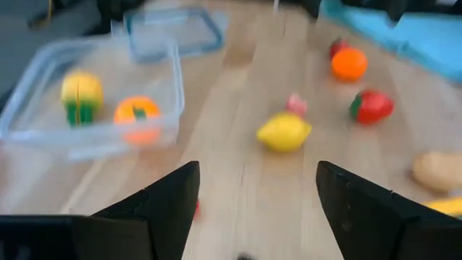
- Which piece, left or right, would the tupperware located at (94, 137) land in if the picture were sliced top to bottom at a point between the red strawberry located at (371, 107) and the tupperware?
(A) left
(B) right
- (A)
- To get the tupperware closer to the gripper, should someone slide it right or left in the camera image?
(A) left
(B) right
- (B)
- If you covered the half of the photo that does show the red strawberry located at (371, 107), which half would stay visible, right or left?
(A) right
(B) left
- (B)
